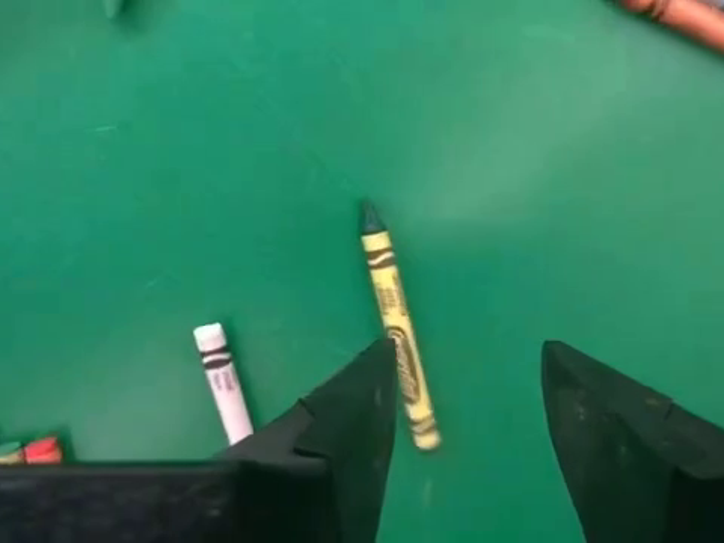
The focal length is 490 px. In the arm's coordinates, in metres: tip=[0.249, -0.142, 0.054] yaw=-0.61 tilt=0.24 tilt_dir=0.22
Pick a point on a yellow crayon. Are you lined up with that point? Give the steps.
Yellow crayon: pixel (397, 326)
Where the gripper would land: (429, 302)
Error right in the picture: about -0.012 m
Error up in the picture: about -0.006 m
Picture right, in the arm's axes = (cos(yaw), sin(yaw)) = (cos(-0.61), sin(-0.61)) = (0.820, -0.573)
Picture up, in the arm's axes = (-sin(yaw), cos(yaw)) = (0.573, 0.820)
Move = error right * picture right + error up * picture up = -0.012 * (0.820, -0.573) + (-0.006) * (0.573, 0.820) = (-0.013, 0.002) m
Target = tip + move = (0.249, -0.142) + (-0.013, 0.002) = (0.236, -0.140) m
Distance to move = sqrt((-0.013)^2 + 0.002^2) = 0.013 m
Lined up (within 0.02 m)? 0.013 < 0.02, so yes
